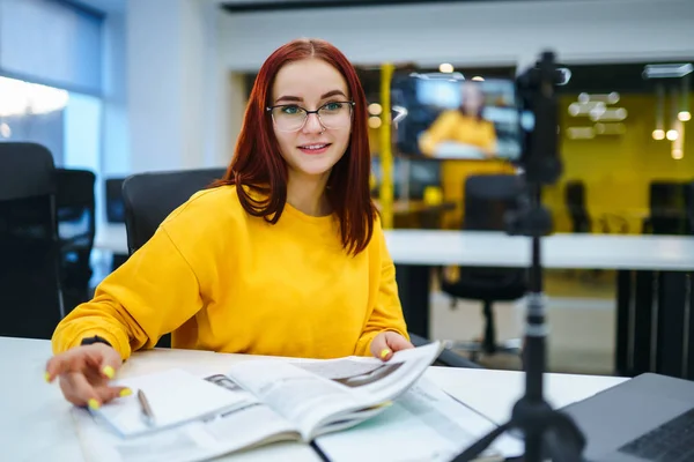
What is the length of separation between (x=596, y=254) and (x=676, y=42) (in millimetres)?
3353

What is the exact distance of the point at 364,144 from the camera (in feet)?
4.25

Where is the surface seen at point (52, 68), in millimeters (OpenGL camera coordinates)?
(-2417, 1334, -4945)

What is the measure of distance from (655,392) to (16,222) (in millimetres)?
1605

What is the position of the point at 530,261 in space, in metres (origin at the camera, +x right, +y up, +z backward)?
(0.18, -0.03, -0.59)

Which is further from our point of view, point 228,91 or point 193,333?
point 228,91

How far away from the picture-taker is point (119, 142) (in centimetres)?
571

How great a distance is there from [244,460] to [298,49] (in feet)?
2.55

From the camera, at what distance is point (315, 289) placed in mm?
1191

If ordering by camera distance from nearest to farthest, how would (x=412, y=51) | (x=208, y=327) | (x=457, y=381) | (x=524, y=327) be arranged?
(x=524, y=327)
(x=457, y=381)
(x=208, y=327)
(x=412, y=51)

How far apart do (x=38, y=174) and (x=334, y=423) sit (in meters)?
1.34

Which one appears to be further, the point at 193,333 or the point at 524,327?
the point at 193,333

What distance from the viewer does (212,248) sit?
1.12m

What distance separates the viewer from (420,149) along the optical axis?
5844 mm

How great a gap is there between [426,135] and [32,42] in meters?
3.43

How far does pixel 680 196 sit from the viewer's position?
515 centimetres

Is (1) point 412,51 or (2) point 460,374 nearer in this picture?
(2) point 460,374

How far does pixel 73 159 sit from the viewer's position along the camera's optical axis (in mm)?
5418

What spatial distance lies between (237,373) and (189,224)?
0.33 m

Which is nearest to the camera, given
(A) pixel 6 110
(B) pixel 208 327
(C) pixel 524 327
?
(C) pixel 524 327

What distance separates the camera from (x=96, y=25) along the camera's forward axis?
5.62 m

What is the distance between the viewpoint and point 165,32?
16.7ft

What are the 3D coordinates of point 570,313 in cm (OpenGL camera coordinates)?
(193, -71, -520)
